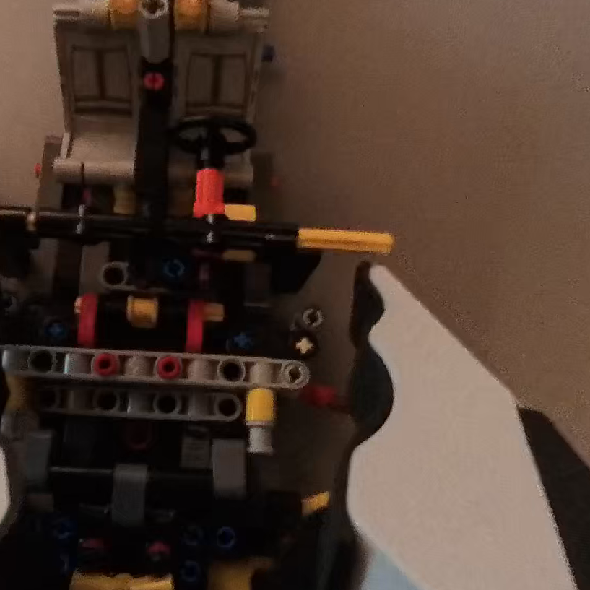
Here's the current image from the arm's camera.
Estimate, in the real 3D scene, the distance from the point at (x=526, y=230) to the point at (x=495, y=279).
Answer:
2.0 centimeters
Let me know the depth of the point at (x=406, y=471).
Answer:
8.1 centimeters
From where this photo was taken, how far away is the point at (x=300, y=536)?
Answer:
14.8 centimeters
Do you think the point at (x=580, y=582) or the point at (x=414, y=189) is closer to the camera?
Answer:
the point at (x=580, y=582)
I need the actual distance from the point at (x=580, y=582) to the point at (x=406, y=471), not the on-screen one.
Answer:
2.1 centimeters
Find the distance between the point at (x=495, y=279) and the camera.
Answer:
19.8 centimeters
